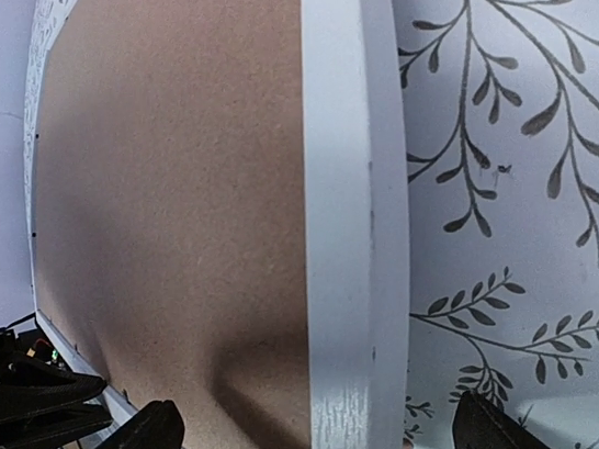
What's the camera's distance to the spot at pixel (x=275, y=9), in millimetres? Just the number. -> 97
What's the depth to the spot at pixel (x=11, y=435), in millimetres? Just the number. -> 135
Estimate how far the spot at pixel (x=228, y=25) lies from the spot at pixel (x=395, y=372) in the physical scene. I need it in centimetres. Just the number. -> 11.4
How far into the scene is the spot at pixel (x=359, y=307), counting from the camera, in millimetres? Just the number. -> 72
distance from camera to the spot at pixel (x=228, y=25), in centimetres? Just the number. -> 11.2
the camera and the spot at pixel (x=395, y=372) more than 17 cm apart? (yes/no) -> no
